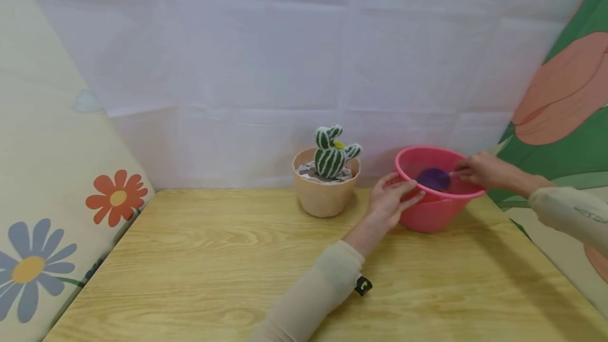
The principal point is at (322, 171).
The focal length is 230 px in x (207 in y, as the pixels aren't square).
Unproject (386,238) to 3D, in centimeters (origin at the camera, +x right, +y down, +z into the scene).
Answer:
(16.2, 18.7, 58.2)

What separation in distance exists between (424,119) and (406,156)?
0.12 meters

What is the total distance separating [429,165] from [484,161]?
17.5 cm

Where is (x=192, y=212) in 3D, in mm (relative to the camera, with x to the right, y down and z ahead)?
(-343, 119, 611)

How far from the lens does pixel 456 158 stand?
23.27 inches

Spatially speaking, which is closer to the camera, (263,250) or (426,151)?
(263,250)

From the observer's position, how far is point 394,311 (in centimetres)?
44.7

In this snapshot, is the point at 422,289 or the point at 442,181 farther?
the point at 442,181

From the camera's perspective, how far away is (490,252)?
55.9 cm

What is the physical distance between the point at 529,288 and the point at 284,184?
25.48 inches

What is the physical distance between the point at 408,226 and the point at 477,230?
190 millimetres

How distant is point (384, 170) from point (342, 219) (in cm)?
20.5

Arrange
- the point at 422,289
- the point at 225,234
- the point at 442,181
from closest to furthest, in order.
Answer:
the point at 422,289, the point at 225,234, the point at 442,181

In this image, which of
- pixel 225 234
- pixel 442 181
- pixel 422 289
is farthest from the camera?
pixel 442 181

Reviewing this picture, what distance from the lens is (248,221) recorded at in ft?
1.96

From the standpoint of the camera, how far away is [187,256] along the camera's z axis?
50.3 cm

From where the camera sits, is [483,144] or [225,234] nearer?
[225,234]

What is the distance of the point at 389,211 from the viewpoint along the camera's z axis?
17.56 inches

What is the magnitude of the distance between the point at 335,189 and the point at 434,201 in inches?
8.31

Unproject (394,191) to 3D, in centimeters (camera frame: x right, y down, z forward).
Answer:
(14.8, 4.5, 47.2)

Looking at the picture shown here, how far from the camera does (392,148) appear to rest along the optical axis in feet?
2.15

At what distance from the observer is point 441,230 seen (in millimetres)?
612

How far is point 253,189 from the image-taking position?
70.8 centimetres
